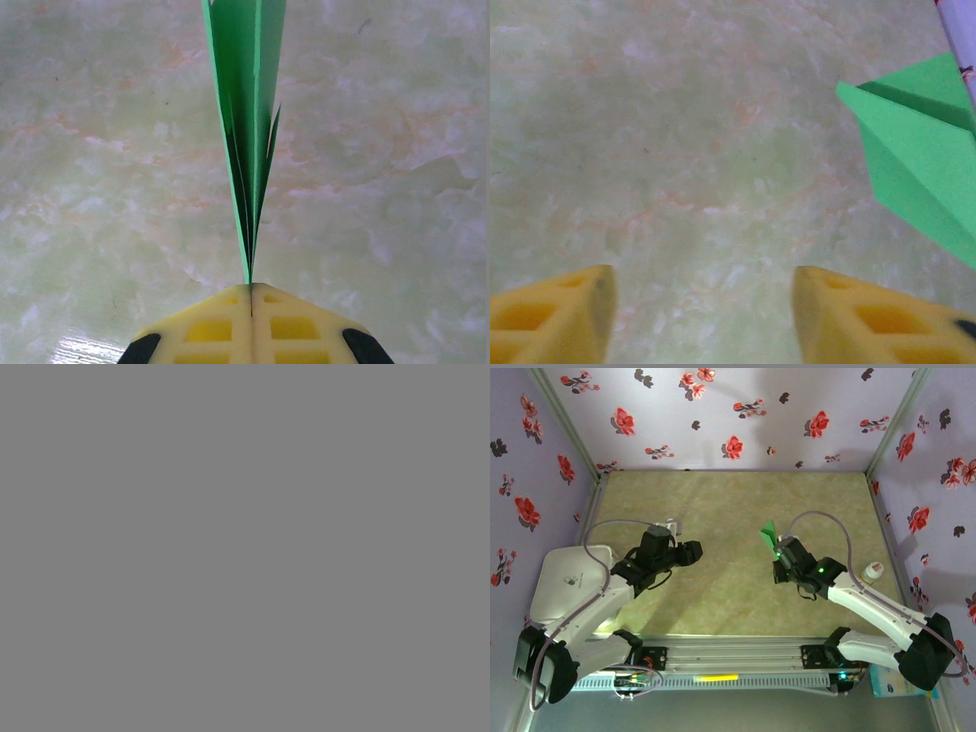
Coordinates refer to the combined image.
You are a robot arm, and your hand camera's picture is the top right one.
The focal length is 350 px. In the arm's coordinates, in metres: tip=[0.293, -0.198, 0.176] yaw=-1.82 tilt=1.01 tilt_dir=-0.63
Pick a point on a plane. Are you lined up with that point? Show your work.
Plane: at (925, 160)
Going straight down, the gripper lands at: (573, 279)
Error right in the image ≈ 0.220 m
Error up in the image ≈ 0.089 m
Image right, in the arm's axes = (cos(yaw), sin(yaw)) = (cos(-1.82), sin(-1.82)) = (-0.247, -0.969)
Image up, in the arm's axes = (-sin(yaw), cos(yaw)) = (0.969, -0.247)
Move = error right × image right + error up × image up = 0.220 × (-0.247, -0.969) + 0.089 × (0.969, -0.247) = (0.032, -0.235) m
Goal = tip + move = (0.293, -0.198) + (0.032, -0.235) = (0.325, -0.433) m
Distance to move = √(0.032² + (-0.235)²) = 0.237 m
Lined up (within 0.02 m)? 0.237 ≥ 0.02, so no
